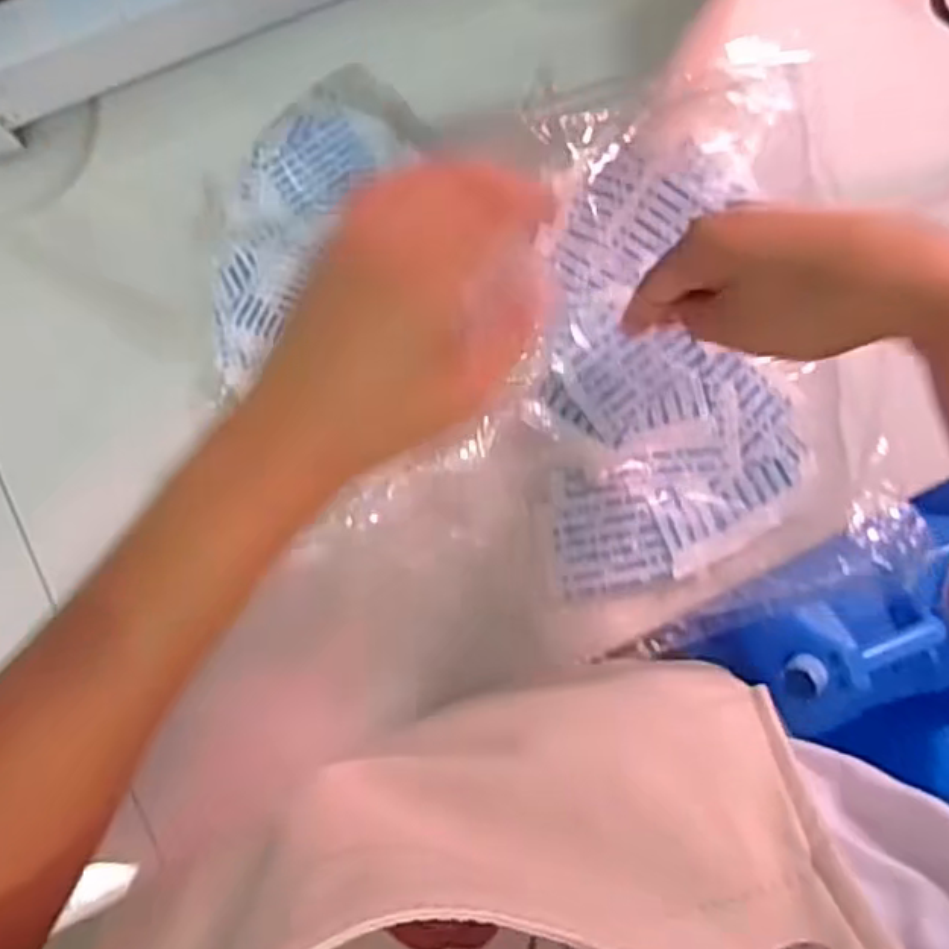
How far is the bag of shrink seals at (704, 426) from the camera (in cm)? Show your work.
Opposite edges: (602, 106), (723, 608)
Actual size ≈ 25.8 cm
Size in the image = √((723 - 602)² + (608 - 106)²) = 516 px
Focal length ≈ 900 px
Depth = focal length · actual size / size in the image = 900 · 25.8 / 516 = 45.0 cm
